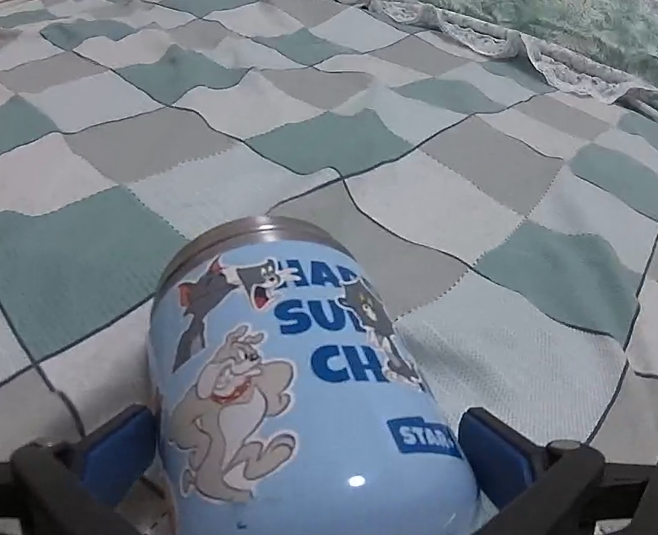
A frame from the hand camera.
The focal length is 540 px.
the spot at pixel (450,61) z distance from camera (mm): 632
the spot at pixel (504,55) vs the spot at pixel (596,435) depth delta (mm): 485
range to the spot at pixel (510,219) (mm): 342
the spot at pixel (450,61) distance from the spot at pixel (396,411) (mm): 612
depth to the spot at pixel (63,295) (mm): 219
